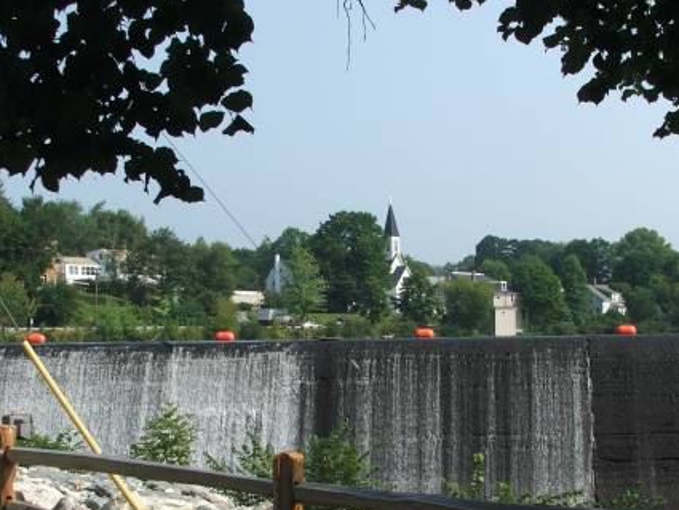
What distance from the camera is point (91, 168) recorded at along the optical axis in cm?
427

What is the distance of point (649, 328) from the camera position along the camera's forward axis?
64.3 metres

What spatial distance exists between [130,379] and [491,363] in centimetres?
627

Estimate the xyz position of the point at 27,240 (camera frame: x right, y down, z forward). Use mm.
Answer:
(-18366, -831, 68233)

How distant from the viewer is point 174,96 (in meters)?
4.18

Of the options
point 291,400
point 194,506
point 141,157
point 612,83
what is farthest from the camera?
point 291,400

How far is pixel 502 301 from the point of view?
71307mm

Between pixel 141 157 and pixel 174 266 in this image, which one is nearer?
pixel 141 157

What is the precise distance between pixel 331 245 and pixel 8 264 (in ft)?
65.8

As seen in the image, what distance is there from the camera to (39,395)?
66.2 ft

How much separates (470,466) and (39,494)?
6.52 meters

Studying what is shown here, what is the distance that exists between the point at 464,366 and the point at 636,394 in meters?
2.37

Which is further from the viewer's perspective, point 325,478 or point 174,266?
point 174,266

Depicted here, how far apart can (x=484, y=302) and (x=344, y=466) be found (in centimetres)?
5678

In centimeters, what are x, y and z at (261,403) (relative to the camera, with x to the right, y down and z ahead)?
(-119, 226, 1739)

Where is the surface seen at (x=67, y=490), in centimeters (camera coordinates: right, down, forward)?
(-297, 257, 1254)

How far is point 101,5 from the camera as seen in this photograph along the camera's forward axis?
415cm

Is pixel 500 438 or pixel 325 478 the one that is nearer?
pixel 325 478

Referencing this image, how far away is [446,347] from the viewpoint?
1611 centimetres

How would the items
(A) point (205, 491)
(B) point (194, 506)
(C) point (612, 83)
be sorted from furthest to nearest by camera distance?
(A) point (205, 491), (B) point (194, 506), (C) point (612, 83)

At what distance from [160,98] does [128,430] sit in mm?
14851

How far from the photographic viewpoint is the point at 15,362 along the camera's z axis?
67.3 ft

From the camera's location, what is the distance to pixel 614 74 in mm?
5277
